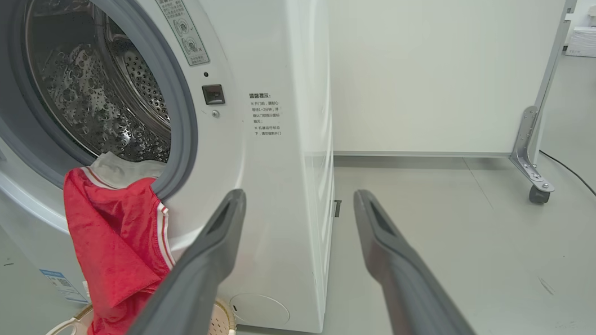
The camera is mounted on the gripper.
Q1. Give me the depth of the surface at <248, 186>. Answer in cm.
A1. Depth: 32 cm.

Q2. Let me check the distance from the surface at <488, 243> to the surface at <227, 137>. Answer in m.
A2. Best guess: 0.67 m.

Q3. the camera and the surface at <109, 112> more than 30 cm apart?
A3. Yep

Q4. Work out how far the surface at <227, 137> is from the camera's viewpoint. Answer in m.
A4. 0.31 m.

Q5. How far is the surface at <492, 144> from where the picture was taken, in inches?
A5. About 33 in from the camera.

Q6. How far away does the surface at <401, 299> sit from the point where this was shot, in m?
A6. Maybe 0.07 m.

